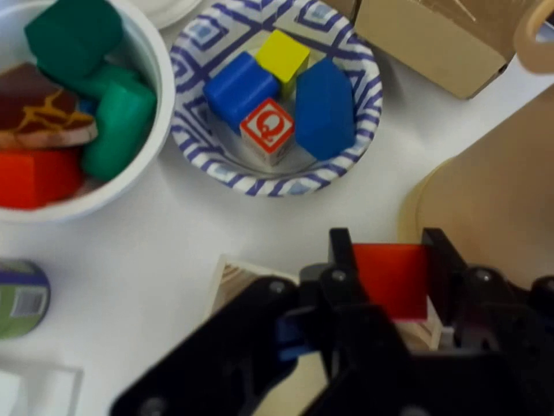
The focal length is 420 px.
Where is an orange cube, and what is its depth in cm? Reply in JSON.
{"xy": [29, 178], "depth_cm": 22.9}
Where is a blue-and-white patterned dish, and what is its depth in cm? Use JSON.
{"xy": [228, 30], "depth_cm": 30.8}
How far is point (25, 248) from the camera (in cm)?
28.9
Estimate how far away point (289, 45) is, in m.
0.300
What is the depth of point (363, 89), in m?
0.299
